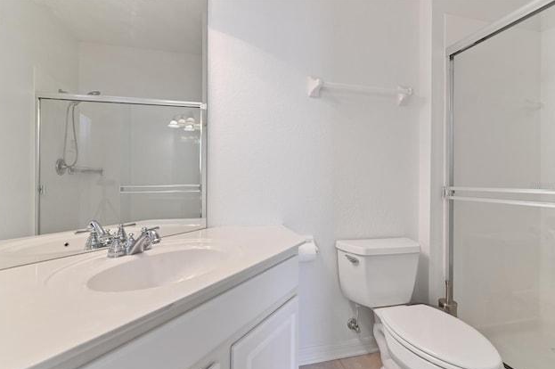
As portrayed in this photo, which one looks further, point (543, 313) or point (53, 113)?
point (543, 313)

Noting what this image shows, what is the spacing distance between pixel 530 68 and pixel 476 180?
0.76 metres

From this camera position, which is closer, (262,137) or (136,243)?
(136,243)

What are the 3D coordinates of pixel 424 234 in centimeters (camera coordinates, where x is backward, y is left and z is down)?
(-147, -93, 32)

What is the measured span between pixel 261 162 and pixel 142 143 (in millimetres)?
577

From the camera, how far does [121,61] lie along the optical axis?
0.95 metres

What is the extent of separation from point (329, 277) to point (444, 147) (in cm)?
109

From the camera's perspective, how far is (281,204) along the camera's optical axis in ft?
4.34

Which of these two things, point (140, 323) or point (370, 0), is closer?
point (140, 323)

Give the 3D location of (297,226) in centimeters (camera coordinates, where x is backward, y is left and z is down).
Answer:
(-135, -12, 25)

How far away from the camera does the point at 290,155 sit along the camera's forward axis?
52.8 inches

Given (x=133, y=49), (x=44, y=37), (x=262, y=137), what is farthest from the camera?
(x=262, y=137)

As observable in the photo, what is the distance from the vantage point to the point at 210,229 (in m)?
1.19

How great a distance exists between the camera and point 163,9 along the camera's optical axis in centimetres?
111

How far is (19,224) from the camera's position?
2.32 feet

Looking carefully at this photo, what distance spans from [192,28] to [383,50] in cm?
113

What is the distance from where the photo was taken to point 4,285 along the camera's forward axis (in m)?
0.55

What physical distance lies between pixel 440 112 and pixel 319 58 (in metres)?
0.84

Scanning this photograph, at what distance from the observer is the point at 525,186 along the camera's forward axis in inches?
51.4

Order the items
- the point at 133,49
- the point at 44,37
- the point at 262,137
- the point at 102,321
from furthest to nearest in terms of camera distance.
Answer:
the point at 262,137
the point at 133,49
the point at 44,37
the point at 102,321

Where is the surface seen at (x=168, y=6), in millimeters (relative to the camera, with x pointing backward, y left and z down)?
(-1131, 526, -859)

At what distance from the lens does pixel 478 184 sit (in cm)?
143

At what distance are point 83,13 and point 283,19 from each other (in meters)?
0.94
